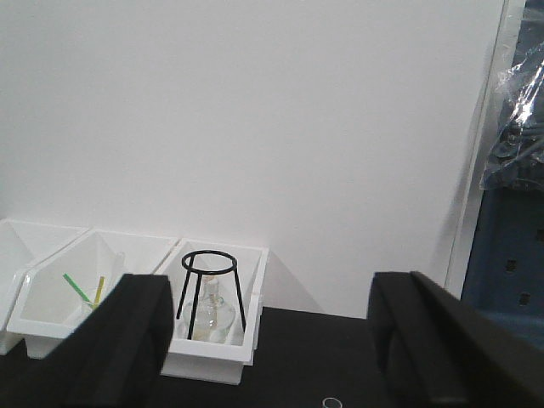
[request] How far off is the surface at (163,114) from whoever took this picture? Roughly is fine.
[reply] 27 in.
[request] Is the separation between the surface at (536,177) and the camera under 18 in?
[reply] No.
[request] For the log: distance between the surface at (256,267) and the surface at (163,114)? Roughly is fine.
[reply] 12 in.
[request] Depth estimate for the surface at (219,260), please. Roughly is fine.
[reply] 26 in.
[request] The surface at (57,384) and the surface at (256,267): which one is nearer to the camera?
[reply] The surface at (57,384).
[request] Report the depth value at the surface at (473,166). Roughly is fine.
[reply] 26 in.
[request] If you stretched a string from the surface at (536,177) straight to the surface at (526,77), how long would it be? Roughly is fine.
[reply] 6 in.
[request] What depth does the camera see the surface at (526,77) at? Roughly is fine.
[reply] 24 in.
